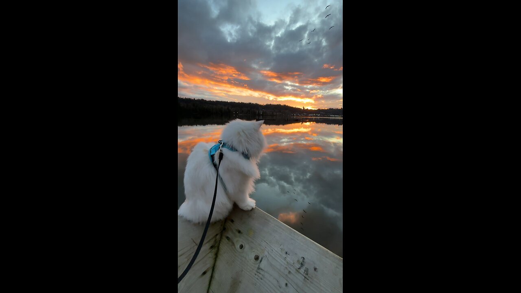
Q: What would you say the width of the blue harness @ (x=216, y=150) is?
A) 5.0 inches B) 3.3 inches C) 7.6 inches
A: A
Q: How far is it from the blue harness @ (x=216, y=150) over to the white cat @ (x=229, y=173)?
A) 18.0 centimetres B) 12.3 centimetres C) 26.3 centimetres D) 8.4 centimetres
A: D
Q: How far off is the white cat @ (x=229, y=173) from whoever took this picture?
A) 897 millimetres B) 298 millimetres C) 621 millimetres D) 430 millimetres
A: C
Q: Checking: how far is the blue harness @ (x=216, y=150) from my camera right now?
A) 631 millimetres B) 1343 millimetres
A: A
